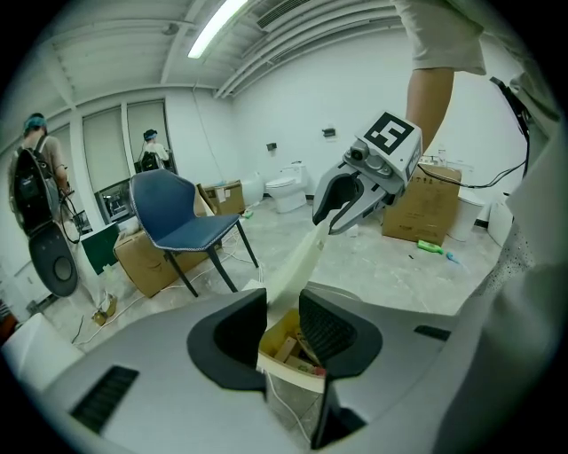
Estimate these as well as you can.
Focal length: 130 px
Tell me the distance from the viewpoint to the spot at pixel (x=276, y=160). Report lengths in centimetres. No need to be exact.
257
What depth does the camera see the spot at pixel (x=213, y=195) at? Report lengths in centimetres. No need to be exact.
174
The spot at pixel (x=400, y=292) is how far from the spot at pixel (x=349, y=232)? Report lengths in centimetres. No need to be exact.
67
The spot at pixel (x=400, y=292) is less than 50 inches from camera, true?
Yes.
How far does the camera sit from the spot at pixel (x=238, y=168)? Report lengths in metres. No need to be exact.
3.12
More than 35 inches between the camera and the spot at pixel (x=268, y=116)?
Yes.
